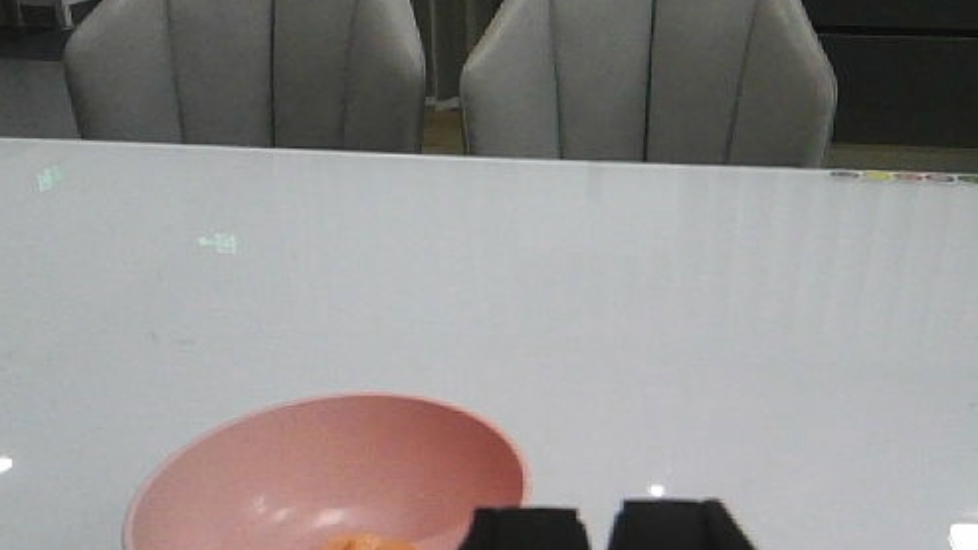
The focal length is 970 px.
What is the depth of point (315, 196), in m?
0.807
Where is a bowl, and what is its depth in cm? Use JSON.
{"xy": [246, 501], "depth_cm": 38.5}
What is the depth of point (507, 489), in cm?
36.3
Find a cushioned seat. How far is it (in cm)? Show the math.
Location: (262, 32)
Opposite edges: (81, 25), (419, 38)
Size in the image = sqrt((419 - 81)**2 + (38 - 25)**2) = 338 px
Actual size ~ 44.0 cm
Distance = focal length * actual size / size in the image = 970 * 44.0 / 338 = 126.3 cm
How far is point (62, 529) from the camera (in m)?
0.408
